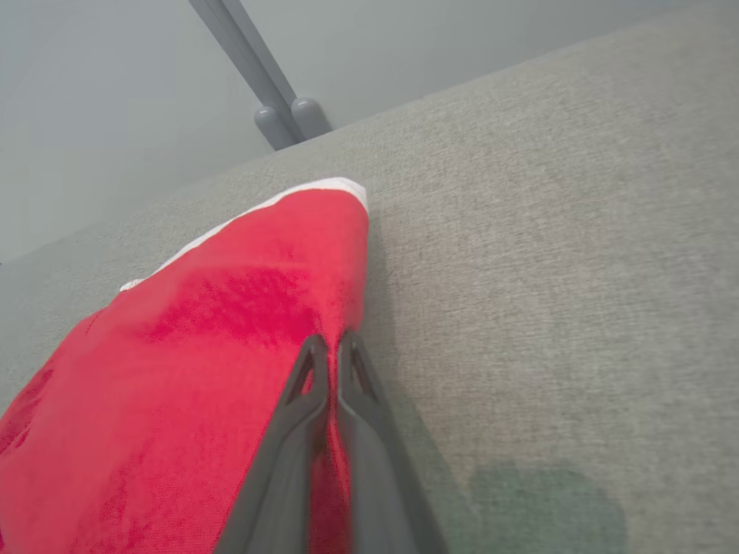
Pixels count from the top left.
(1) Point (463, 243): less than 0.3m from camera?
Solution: Yes.
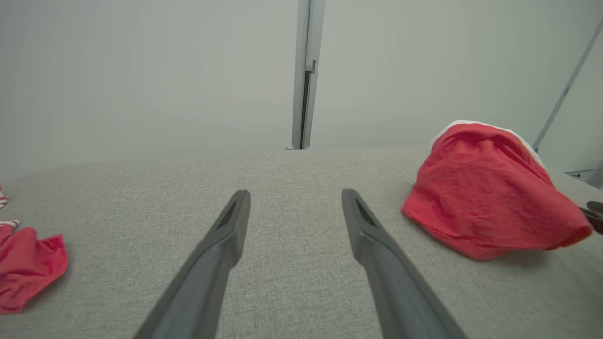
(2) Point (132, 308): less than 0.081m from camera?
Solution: No.
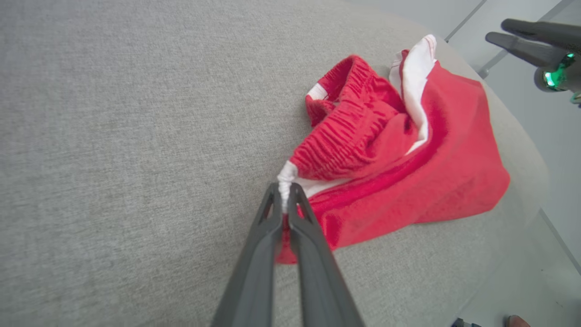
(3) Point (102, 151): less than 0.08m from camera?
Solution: No.
